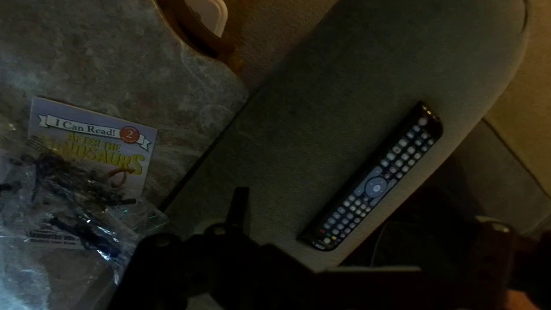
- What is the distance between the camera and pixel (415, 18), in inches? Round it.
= 13
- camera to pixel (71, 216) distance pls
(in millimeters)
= 436
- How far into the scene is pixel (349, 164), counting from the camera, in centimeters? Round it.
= 37
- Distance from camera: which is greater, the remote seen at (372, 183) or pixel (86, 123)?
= pixel (86, 123)
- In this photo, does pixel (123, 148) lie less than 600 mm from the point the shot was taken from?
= Yes.
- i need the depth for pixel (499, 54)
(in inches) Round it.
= 14
